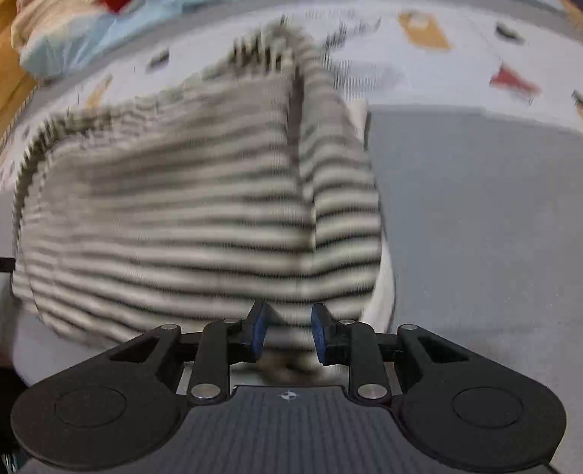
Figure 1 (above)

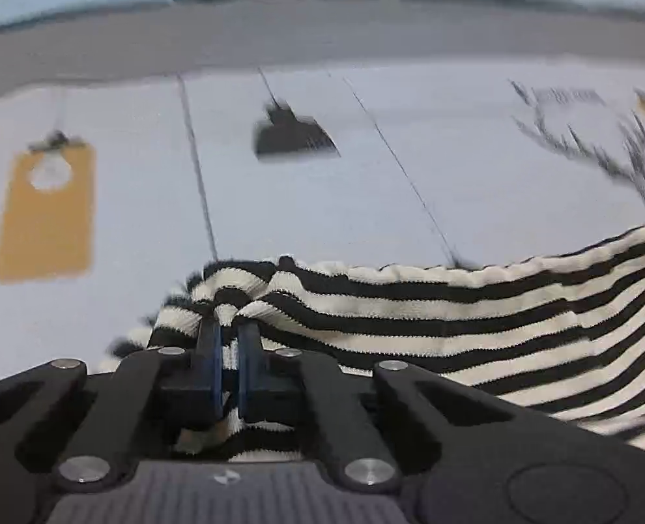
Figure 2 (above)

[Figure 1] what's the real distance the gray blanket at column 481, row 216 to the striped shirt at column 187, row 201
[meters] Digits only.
0.225
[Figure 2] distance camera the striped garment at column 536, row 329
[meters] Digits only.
0.230
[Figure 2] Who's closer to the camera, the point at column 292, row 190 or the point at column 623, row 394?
point at column 623, row 394
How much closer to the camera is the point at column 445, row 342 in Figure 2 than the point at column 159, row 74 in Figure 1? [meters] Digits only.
0.177
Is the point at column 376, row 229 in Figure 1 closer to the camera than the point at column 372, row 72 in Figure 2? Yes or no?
yes
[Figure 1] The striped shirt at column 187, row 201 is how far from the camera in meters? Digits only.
0.184
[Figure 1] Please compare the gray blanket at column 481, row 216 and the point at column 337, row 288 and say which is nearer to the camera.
point at column 337, row 288
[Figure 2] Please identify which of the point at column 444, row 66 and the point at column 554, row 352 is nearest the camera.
point at column 554, row 352
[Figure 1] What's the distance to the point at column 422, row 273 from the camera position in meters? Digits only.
0.187
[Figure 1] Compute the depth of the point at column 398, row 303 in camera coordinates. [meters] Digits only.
0.184
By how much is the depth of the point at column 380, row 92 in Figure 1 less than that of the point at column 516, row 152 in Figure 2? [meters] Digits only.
0.087
